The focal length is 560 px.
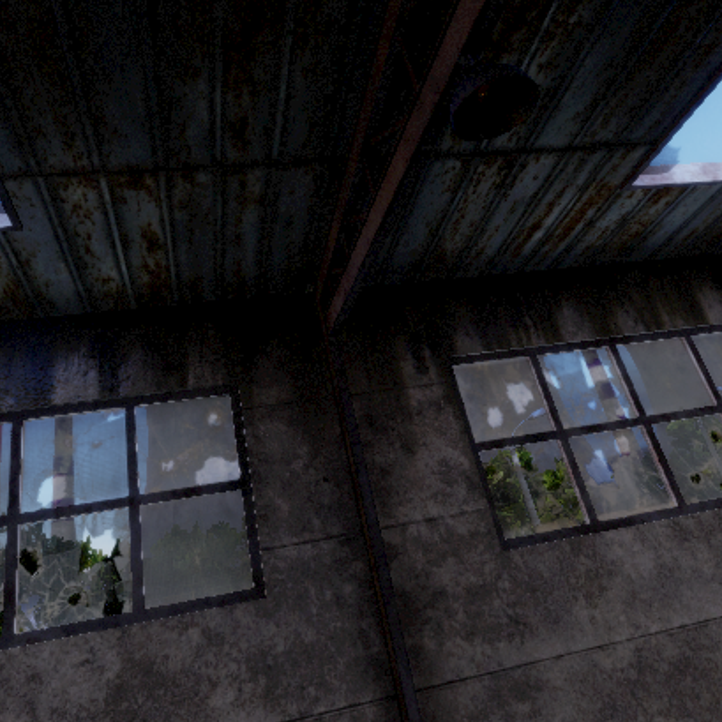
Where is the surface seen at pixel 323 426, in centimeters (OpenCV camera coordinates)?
(-43, 67, 614)

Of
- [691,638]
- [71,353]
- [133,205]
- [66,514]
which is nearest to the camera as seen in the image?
[133,205]

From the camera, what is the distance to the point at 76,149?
395 centimetres

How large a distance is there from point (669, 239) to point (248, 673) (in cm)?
700

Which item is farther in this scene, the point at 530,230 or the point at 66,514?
the point at 530,230

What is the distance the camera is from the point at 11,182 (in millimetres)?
4065

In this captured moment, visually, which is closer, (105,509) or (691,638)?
(105,509)

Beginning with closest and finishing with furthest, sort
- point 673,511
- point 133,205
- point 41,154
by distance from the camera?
point 41,154, point 133,205, point 673,511

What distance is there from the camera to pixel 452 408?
259 inches

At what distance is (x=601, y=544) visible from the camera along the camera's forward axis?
644 centimetres

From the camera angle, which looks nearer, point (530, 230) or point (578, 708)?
point (578, 708)

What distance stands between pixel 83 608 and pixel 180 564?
17.8ft

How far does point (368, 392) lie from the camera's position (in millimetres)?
6392

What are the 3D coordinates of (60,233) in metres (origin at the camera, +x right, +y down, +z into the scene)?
(-2.71, -1.15, 4.71)

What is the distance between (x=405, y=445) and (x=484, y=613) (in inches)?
66.9

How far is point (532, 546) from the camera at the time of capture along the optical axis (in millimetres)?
6249

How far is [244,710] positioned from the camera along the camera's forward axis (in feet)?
16.8

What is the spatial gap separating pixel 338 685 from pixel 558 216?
17.2 feet

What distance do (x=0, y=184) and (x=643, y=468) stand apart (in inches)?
1692

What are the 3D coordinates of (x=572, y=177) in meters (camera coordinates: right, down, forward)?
(2.14, -1.91, 5.90)

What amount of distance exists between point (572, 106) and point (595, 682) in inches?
208

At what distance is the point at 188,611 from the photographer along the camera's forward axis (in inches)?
208

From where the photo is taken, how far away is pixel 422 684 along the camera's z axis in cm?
555
